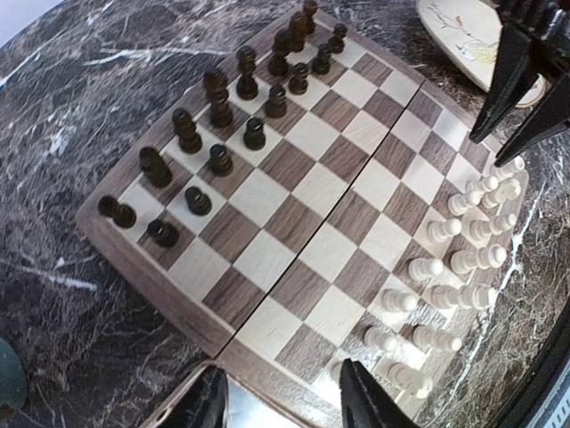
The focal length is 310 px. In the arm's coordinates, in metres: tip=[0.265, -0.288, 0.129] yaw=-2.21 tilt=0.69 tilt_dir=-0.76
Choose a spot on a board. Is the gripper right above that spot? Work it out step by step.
Board: at (272, 280)
Going straight down, the gripper lands at: (269, 340)
Error right in the image ≈ 0.003 m
Error up in the image ≈ 0.038 m
Image right, in the arm's axes = (cos(yaw), sin(yaw)) = (cos(-2.21), sin(-2.21)) = (-0.597, -0.803)
Image up, in the arm's axes = (-sin(yaw), cos(yaw)) = (0.803, -0.597)
Move = error right × image right + error up × image up = 0.003 × (-0.597, -0.803) + 0.038 × (0.803, -0.597) = (0.029, -0.025) m
New position = tip + move = (0.265, -0.288) + (0.029, -0.025) = (0.294, -0.313) m
Length of the move = √(0.029² + (-0.025)²) = 0.038 m
Lined up (within 0.02 m)? 0.038 ≥ 0.02, so no
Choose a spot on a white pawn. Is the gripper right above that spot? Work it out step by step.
White pawn: at (440, 231)
Going straight down, the gripper lands at: (269, 340)
Error right in the image ≈ 0.120 m
Error up in the image ≈ 0.066 m
Image right, in the arm's axes = (cos(yaw), sin(yaw)) = (cos(-2.21), sin(-2.21)) = (-0.597, -0.803)
Image up, in the arm's axes = (-sin(yaw), cos(yaw)) = (0.803, -0.597)
Move = error right × image right + error up × image up = 0.120 × (-0.597, -0.803) + 0.066 × (0.803, -0.597) = (-0.019, -0.136) m
New position = tip + move = (0.265, -0.288) + (-0.019, -0.136) = (0.246, -0.424) m
Length of the move = √((-0.019)² + (-0.136)²) = 0.137 m
Lined up (within 0.02 m)? 0.137 ≥ 0.02, so no
